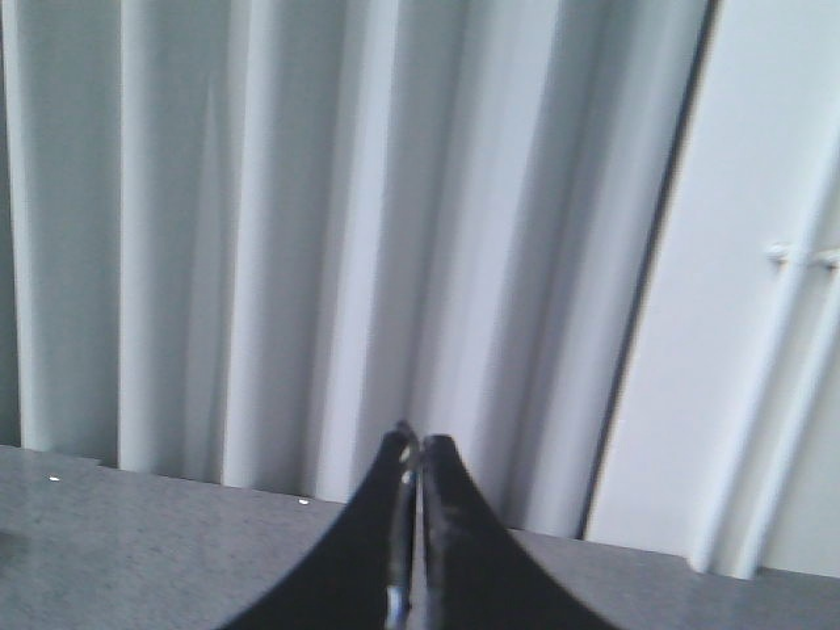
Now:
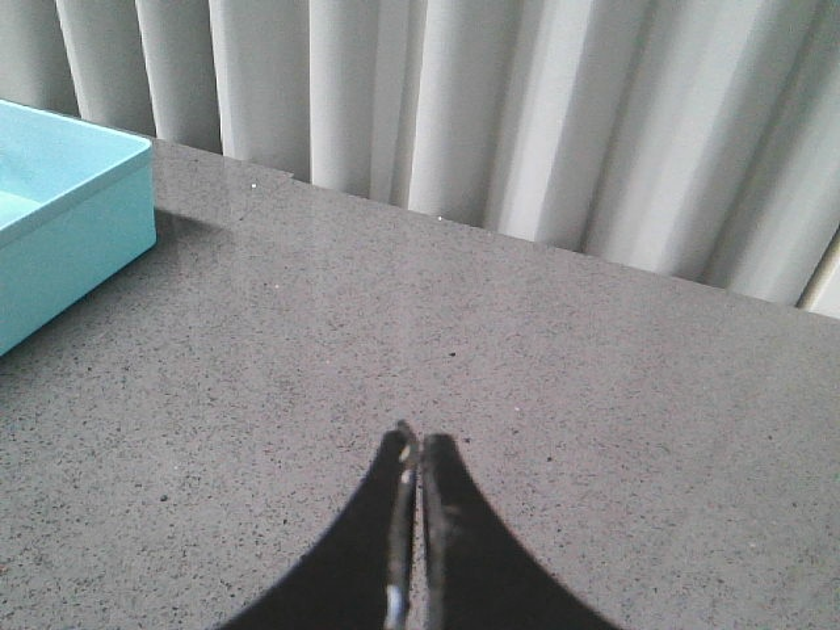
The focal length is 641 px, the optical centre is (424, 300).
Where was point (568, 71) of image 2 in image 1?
[358, 355]
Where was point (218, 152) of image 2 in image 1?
[16, 445]
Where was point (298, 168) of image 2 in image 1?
[105, 451]
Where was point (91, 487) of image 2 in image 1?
out of view
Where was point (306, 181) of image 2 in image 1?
[113, 466]
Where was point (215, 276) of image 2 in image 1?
[2, 593]
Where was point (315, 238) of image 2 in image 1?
[119, 531]
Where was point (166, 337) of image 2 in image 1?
out of view
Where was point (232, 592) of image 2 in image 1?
out of view
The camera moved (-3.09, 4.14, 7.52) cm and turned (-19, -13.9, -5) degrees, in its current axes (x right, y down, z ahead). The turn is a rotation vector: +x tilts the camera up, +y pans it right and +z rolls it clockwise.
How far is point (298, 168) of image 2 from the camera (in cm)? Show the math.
Same point in image 1: (105, 451)
Lens distortion: small
With the camera's turn undone = (105, 451) rotated by (19, 13.9, 5) degrees = (284, 212)
Parallax in y = 212 − 168 = 44 px
Pixels from centre = 212 − 300 = -88 px
Depth = (focal length × move down − pixels from centre × move ahead) ÷ parallax = (641 × 4.14 − (-88) × 7.52) ÷ 44 = (2653.74 − (-661.76)) ÷ 44 = 3315.5 ÷ 44 = 75.4 cm
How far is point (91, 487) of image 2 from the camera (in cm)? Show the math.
Same point in image 1: out of view, so can't triangulate
Estimated depth ≈ 40.6 cm
